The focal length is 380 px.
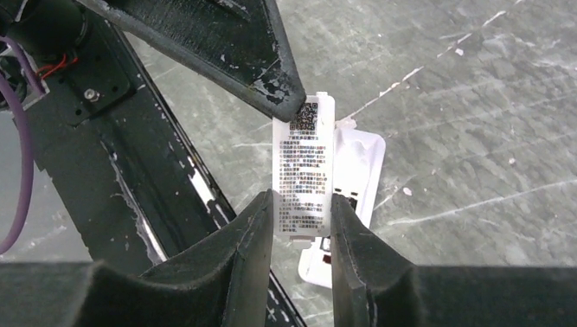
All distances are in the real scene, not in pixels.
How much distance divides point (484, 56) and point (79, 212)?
39.7 cm

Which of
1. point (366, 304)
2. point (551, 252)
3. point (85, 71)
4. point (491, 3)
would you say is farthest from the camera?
point (85, 71)

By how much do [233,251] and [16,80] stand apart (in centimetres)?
40.8

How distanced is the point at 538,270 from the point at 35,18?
0.406m

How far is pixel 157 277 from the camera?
0.072 meters

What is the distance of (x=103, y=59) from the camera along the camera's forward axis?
376 mm

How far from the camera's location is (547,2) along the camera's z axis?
33.5 cm

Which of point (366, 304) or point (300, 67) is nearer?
point (366, 304)

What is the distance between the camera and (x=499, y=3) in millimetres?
342

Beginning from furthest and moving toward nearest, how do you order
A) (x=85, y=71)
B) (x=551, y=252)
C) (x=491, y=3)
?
(x=85, y=71)
(x=491, y=3)
(x=551, y=252)

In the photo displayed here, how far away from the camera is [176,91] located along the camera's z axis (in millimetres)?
369

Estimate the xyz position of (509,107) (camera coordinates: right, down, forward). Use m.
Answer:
(0.198, -0.050, 0.320)

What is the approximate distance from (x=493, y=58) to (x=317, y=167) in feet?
0.906

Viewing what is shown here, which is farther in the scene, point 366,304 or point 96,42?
point 96,42

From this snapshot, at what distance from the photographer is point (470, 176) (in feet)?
1.026

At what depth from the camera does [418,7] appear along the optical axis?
1.156 feet

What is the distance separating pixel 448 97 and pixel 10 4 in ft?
1.180

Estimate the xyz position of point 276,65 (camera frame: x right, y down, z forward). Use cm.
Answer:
(-0.4, -3.3, 12.8)

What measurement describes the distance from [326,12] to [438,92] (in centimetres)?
13.4

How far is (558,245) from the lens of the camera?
0.291 m

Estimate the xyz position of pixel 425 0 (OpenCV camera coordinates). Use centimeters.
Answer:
(13.4, -15.9, 35.3)

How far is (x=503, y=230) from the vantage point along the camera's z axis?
30.0 centimetres

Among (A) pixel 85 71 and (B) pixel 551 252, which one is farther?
(A) pixel 85 71
